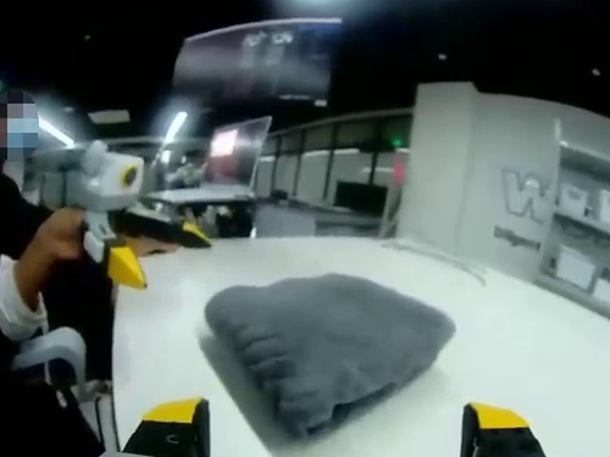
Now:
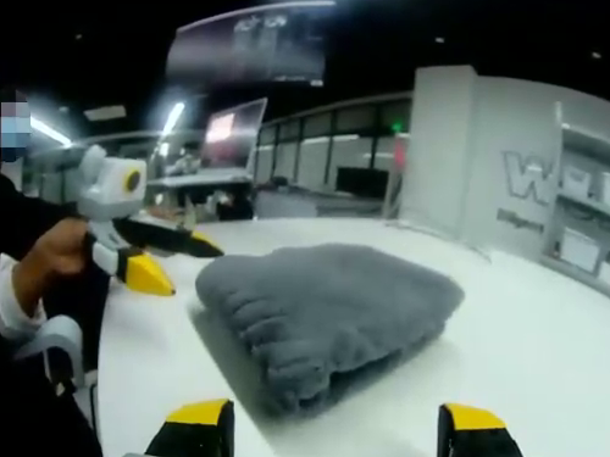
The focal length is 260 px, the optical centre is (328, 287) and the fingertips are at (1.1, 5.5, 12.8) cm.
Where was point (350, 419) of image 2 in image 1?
[350, 445]
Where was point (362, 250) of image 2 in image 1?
[361, 283]
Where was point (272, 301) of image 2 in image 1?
[280, 337]
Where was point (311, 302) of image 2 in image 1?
[315, 340]
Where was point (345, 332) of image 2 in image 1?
[347, 369]
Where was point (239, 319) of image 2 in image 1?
[251, 354]
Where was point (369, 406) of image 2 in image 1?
[366, 432]
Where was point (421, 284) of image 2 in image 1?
[415, 319]
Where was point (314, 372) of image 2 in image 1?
[320, 405]
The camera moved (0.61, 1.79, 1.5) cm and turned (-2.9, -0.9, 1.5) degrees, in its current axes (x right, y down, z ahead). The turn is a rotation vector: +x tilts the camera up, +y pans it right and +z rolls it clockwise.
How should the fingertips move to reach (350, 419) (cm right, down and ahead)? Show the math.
Same point in image 1: (350, 445)
Lens distortion: too large to triangulate
Depth ≈ 14.4 cm
Right of the camera ≈ 1.4 cm
Down from the camera ≈ 8.1 cm
Offset = (right, down, depth) − fingertips = (1.4, 8.1, 14.4) − (1.1, 5.5, 12.8) = (0.3, 2.6, 1.6) cm
Would closing now pinch that exact spot? no
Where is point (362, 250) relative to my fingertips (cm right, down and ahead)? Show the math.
Same point in image 1: (361, 283)
Lens distortion: small
Corrected for the turn = (361, 283) rotated by (2.9, 0.9, -1.5) degrees = (365, 269)
Parallax in y = 269 − 250 = 19 px
Pixels from centre = 269 − 287 = -18 px
Depth = (focal length × move down − pixels from centre × move ahead) / parallax = (260 × 1.79 − (-18) × 1.5) / 19 = (465.4 − (-27)) / 19 = 492.4 / 19 = 25.9 cm
Right of the camera ≈ 3.5 cm
Down from the camera ≈ -3.8 cm
Offset = (right, down, depth) − fingertips = (3.5, -3.8, 25.9) − (1.1, 5.5, 12.8) = (2.4, -9.3, 13.1) cm
Would closing now pinch that exact spot? no
